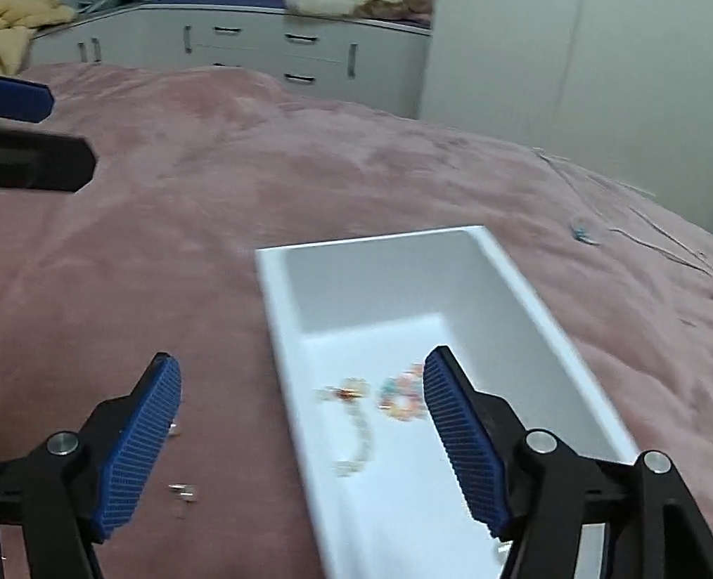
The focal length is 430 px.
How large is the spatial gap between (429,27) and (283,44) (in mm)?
588

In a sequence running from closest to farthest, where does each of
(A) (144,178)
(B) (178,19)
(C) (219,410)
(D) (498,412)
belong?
1. (D) (498,412)
2. (C) (219,410)
3. (A) (144,178)
4. (B) (178,19)

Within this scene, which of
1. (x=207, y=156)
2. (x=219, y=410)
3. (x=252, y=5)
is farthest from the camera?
(x=252, y=5)

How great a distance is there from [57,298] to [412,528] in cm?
34.5

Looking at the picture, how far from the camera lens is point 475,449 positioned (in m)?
0.09

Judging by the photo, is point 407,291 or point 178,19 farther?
point 178,19

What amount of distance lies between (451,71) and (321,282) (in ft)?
3.29

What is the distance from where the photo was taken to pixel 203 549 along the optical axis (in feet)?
0.75

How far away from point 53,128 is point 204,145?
30.5 cm

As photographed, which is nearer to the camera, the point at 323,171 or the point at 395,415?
the point at 395,415

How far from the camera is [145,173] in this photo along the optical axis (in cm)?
48.6

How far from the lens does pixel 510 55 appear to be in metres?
1.00

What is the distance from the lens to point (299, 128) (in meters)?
0.62

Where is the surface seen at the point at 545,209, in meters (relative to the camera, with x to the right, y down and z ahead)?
(0.254, -0.099, 0.532)

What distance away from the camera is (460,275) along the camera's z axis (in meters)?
0.37

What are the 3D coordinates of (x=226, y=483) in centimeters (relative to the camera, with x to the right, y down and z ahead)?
(-8.3, 13.4, 26.4)

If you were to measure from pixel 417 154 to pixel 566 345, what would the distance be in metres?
0.43

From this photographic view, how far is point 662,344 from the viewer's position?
1.257 ft

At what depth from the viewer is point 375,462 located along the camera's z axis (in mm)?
297

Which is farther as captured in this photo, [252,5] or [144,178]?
[252,5]

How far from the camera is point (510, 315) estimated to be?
0.30 m

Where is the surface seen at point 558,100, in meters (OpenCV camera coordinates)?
(0.587, -0.507, 1.042)

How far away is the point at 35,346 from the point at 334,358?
10.05 inches
